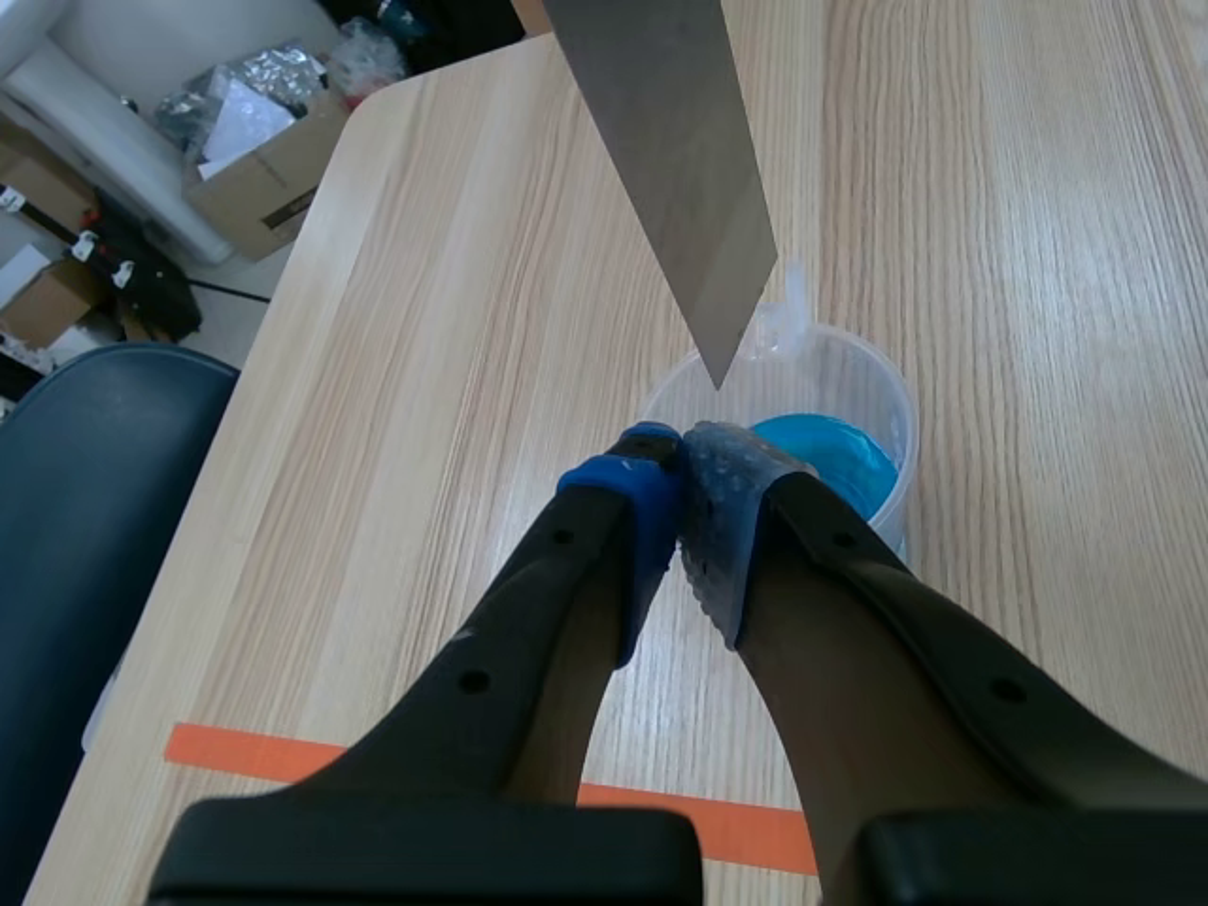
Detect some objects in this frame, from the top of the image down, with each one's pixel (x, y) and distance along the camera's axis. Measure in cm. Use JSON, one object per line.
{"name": "clear plastic bag", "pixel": [367, 61], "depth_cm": 190.0}
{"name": "clear plastic bag", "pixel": [285, 76], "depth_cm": 194.1}
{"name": "cardboard box", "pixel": [259, 202], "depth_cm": 191.7}
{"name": "cardboard box", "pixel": [63, 293], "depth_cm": 177.9}
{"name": "clear plastic cup", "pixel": [786, 365], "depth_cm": 26.6}
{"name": "dark blue chair", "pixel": [100, 461], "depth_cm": 48.9}

